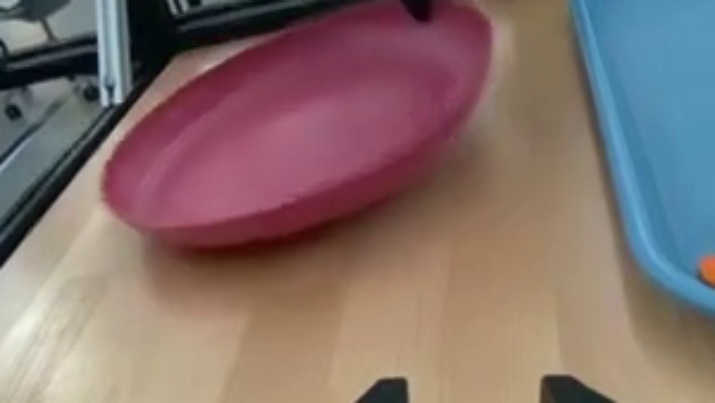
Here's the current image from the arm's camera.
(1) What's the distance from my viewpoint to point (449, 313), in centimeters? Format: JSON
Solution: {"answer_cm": 33.1}
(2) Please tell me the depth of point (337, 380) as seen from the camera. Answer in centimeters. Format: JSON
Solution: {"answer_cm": 31.3}
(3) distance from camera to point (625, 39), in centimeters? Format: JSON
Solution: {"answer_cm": 52.1}
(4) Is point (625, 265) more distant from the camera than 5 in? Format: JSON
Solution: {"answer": true}
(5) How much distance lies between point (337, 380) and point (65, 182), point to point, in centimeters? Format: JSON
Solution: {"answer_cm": 34.8}
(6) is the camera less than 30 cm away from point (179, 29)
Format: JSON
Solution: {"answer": false}
